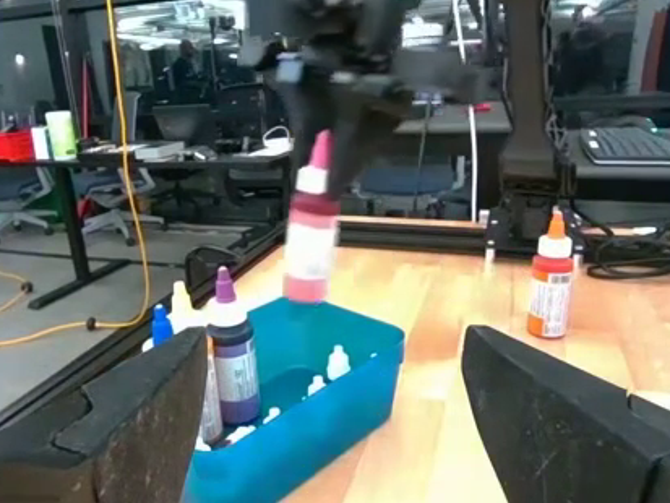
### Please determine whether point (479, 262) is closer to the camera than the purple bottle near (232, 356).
no

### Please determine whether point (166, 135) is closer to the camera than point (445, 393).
no

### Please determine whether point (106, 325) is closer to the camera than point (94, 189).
yes

